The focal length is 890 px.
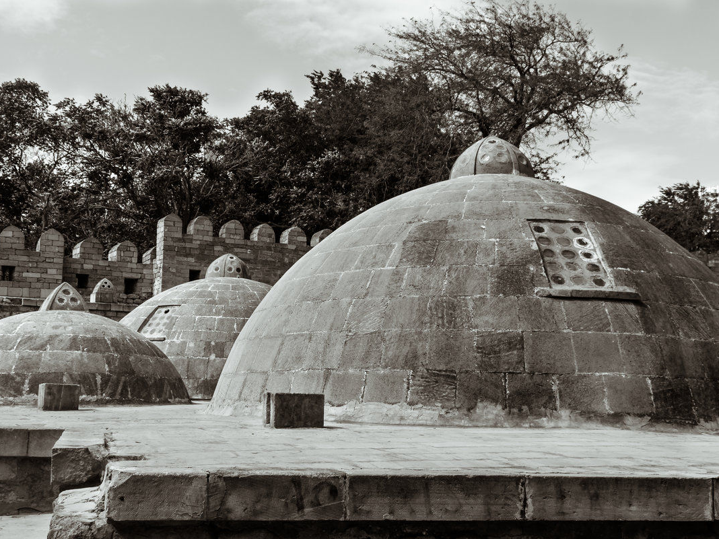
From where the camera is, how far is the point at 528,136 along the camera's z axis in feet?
115

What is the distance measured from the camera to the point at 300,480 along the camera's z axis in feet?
15.6

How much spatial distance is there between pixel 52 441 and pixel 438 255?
4.71 m

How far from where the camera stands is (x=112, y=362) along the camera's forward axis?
15.4 metres

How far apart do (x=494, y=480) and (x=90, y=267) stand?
95.7ft

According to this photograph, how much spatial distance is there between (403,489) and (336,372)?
5083 mm

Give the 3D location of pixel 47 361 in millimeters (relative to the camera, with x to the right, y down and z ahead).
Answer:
(-5226, 1533, 14841)

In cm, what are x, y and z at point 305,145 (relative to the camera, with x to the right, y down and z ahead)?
(-259, -599, 4306)

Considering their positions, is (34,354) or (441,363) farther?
(34,354)

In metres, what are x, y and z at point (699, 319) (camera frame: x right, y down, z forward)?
(3.85, 0.56, 10.18)

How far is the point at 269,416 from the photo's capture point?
8525 mm

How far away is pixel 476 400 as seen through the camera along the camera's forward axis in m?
9.23

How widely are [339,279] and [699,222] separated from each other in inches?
1696

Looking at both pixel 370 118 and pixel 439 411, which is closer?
pixel 439 411

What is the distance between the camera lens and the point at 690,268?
11.0 meters

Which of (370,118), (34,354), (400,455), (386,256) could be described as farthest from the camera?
(370,118)

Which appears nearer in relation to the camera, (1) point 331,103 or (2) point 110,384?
(2) point 110,384

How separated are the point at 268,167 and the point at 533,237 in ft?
104

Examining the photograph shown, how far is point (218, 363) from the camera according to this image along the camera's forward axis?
22208 millimetres

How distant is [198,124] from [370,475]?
122 ft

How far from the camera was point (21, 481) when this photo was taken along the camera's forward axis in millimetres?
9609

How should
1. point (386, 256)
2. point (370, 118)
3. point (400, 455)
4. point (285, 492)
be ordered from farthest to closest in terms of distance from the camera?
point (370, 118) → point (386, 256) → point (400, 455) → point (285, 492)

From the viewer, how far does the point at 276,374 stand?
10.6 metres
